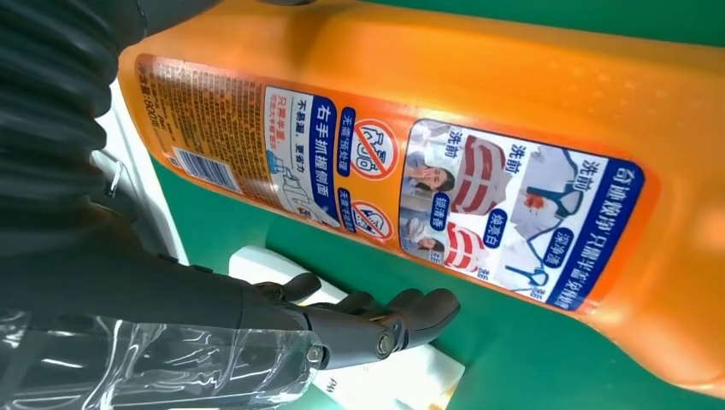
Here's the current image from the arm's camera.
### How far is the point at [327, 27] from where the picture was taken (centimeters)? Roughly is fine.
11 centimeters

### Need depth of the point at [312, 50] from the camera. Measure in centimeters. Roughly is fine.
11 centimeters

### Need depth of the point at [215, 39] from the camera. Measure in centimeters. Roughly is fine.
12 centimeters

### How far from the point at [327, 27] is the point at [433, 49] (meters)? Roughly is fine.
0.03 meters

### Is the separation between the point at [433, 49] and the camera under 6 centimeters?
no

